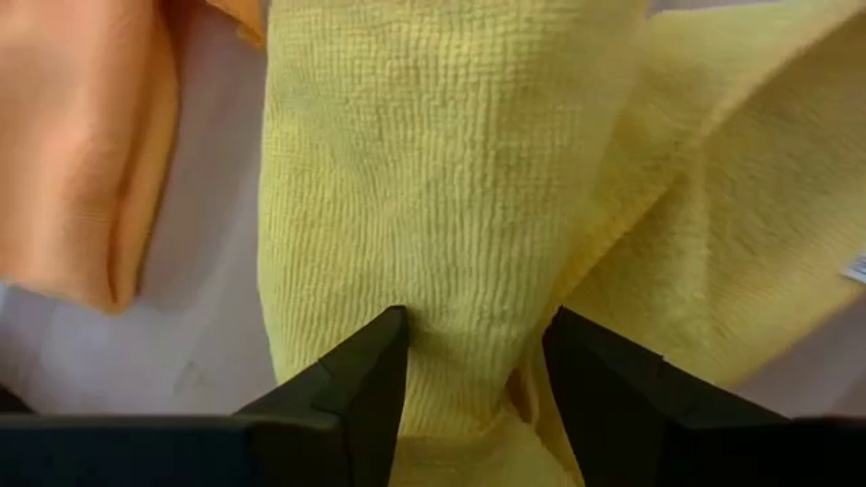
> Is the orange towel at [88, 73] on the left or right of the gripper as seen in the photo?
I'd say left.
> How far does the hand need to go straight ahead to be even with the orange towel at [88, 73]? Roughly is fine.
5 cm forward.
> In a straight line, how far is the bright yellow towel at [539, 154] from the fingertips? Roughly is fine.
About 5 cm straight-line.
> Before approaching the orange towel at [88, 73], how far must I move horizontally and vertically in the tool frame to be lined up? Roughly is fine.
Move 12 cm left and 6 cm up.
